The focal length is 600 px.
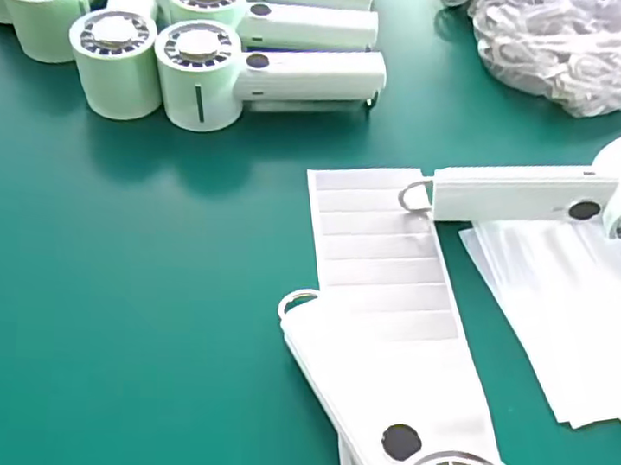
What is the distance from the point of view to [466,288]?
0.403 meters

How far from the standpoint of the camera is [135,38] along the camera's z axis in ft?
1.486

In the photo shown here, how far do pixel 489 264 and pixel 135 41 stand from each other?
1.005 ft

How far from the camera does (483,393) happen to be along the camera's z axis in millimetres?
354

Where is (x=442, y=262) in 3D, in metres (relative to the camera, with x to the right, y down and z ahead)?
(0.091, 0.021, 0.415)

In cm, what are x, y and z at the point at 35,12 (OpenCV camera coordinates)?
(-22.0, -17.6, 48.0)

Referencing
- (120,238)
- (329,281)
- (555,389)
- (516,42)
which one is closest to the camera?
(555,389)

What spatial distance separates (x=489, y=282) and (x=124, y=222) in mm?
267

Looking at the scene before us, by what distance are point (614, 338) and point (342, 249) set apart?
182mm

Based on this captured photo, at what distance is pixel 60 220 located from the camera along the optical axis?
43.4 cm

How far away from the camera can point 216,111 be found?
1.512 feet

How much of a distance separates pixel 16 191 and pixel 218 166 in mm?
148

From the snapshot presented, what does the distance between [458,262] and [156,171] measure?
0.236 meters

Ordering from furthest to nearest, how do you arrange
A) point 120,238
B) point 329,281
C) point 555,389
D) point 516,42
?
point 516,42
point 120,238
point 329,281
point 555,389

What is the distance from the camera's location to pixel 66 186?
446 mm

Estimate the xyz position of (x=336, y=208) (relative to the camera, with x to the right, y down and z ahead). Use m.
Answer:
(0.019, -0.017, 0.438)

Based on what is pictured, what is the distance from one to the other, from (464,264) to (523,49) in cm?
21.7

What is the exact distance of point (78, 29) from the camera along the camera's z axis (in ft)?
1.454

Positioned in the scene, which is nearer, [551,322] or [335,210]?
[551,322]

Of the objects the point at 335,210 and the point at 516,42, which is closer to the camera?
the point at 335,210

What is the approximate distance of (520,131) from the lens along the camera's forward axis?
508mm

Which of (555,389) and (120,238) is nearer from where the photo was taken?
(555,389)

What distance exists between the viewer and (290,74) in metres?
0.465
